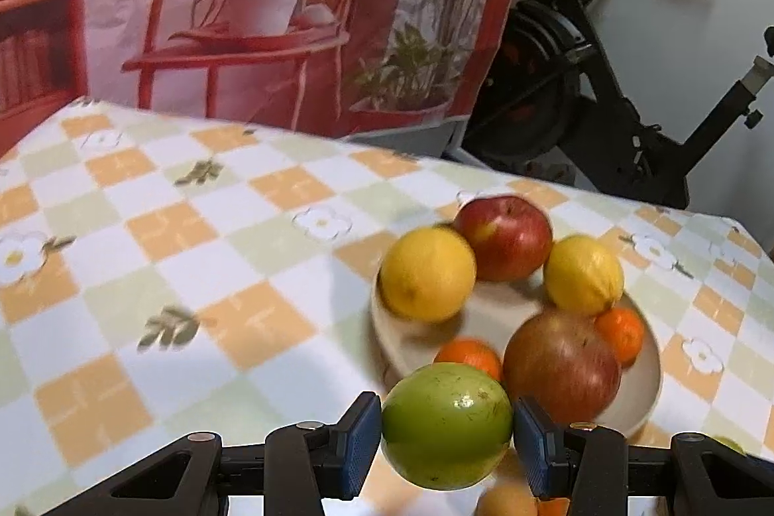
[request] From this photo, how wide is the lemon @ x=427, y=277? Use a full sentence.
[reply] The breadth of the lemon @ x=427, y=277 is about 5.7 cm.
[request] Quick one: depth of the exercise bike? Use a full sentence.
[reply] The exercise bike lies at roughly 133.9 cm from the camera.
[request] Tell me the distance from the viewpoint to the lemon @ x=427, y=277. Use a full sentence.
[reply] The lemon @ x=427, y=277 has a depth from the camera of 27.9 cm.
